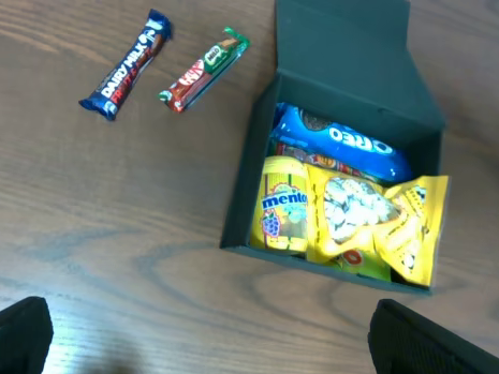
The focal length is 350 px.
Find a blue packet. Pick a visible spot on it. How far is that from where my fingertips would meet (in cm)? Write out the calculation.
Where the fingertips would meet: pixel (204, 316), depth: about 9.5 cm
Blue packet: pixel (306, 132), depth: about 38.0 cm
Ahead = object depth - fingertip depth = 38.0 - 9.5 = 28.5 cm
Right of the fingertips: about 10.8 cm
Down from the fingertips: about -10.0 cm
Distance = sqrt(ahead^2 + right^2 + down^2) = sqrt(28.5^2 + 10.8^2 + (-10.0)^2) = 32.1 cm
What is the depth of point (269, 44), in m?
0.45
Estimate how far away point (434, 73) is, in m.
0.49
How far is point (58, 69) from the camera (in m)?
0.39
